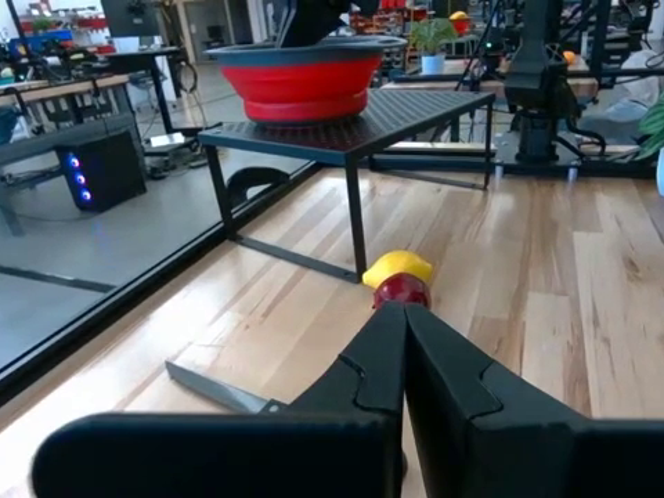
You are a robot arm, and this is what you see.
1. Aligning with the red bowl at <302, 83>. Lateral correction? Vertical correction in millimetres? Roughly is fine. Return JSON. Count right and up as positive.
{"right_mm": -71, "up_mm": 61}
2. How far is the red bowl at <302, 83> beyond where the jaws currently end, along the gripper axis in millimetres? Roughly is fine. Return JSON.
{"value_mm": 372}
